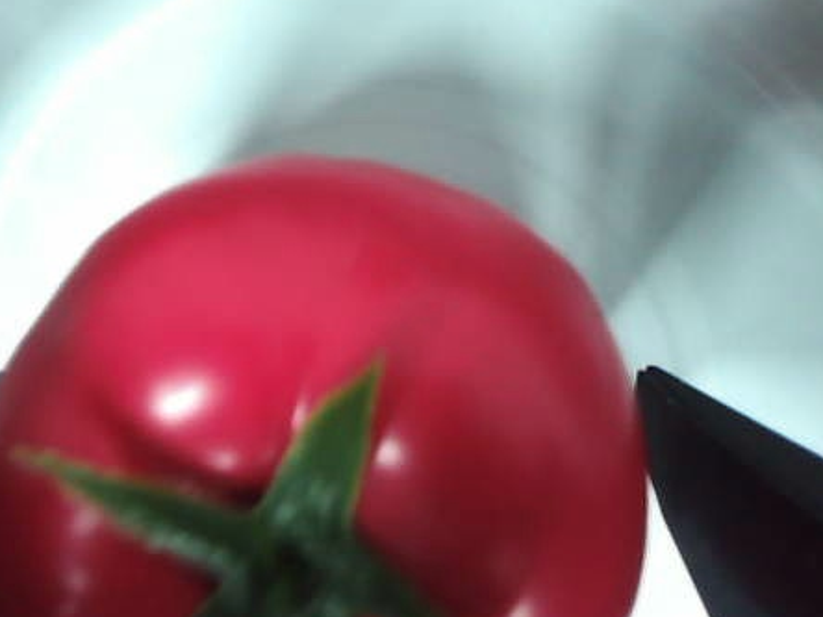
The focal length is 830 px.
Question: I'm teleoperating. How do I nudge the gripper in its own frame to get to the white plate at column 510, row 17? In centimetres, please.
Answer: 2.7 right, 5.1 up and 2.6 forward

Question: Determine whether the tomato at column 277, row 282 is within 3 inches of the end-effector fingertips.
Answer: Yes.

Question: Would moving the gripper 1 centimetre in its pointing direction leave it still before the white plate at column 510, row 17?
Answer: Yes.

